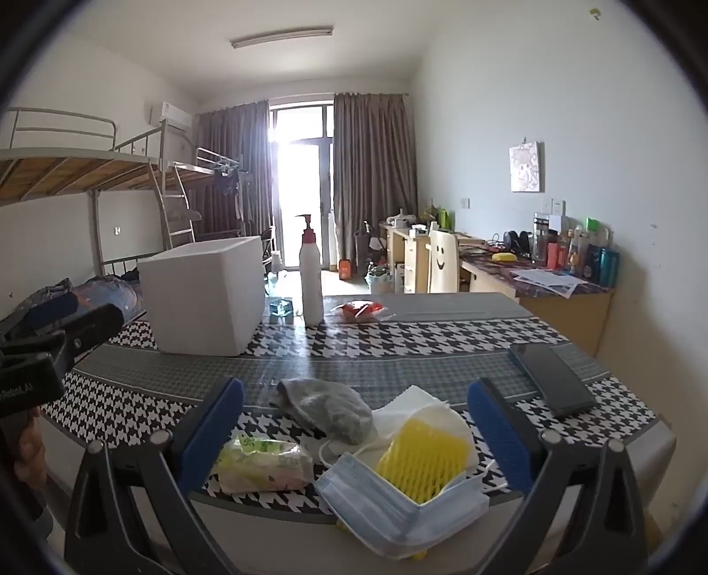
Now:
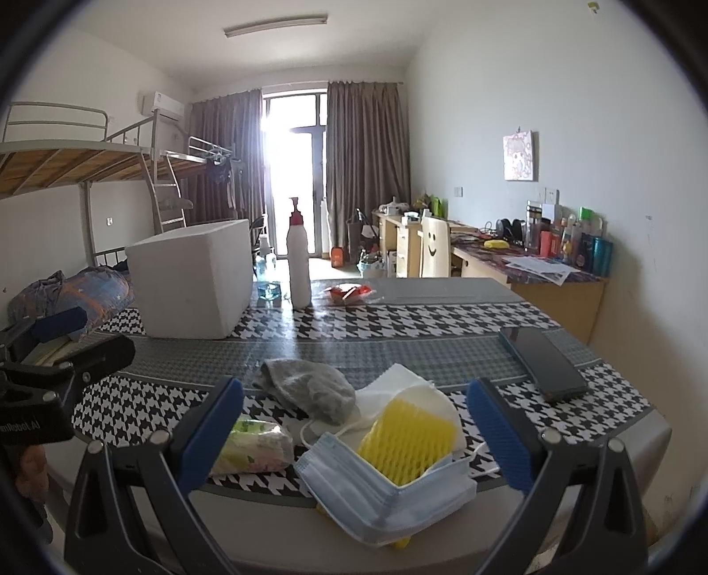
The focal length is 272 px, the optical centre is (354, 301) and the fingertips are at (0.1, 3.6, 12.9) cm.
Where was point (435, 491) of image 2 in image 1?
[451, 507]
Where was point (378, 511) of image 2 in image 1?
[399, 527]
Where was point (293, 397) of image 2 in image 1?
[310, 417]
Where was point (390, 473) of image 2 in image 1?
[407, 490]
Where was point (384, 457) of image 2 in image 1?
[401, 475]
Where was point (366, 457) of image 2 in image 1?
[385, 476]
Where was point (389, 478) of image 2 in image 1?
[408, 496]
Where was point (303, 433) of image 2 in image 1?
[322, 452]
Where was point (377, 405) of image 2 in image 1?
[393, 425]
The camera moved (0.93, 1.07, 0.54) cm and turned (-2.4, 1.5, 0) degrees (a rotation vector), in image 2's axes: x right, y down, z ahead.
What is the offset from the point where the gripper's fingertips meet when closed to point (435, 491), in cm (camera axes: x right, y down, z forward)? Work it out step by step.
In image 1: (451, 507)
Lens distortion: too large to triangulate
Depth ~ 12.7 cm
Right of the camera ~ 4.8 cm
Down from the camera ~ 11.3 cm
From the fingertips = (right, down, depth) - fingertips = (4.8, 11.3, 12.7) - (0.1, 3.6, 12.9) = (4.7, 7.7, -0.2) cm
Between the fingers? no
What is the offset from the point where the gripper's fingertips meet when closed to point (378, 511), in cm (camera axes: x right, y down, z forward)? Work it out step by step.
In image 1: (399, 527)
Lens distortion: too large to triangulate
Depth ~ 10.9 cm
Right of the camera ~ 1.2 cm
Down from the camera ~ 10.8 cm
From the fingertips = (right, down, depth) - fingertips = (1.2, 10.8, 10.9) - (0.1, 3.6, 12.9) = (1.1, 7.2, -2.0) cm
Between the fingers? no
